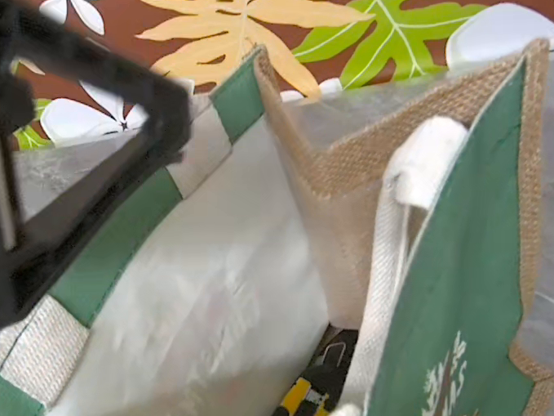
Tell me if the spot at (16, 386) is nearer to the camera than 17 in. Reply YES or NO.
YES.
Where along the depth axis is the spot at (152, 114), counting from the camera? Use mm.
Maybe 150 mm.
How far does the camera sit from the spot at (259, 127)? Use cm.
31.9 cm, roughly.
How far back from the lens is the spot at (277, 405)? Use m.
About 0.381 m.
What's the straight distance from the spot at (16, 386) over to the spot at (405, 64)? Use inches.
About 21.1 in.
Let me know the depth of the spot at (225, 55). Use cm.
About 65.3 cm.
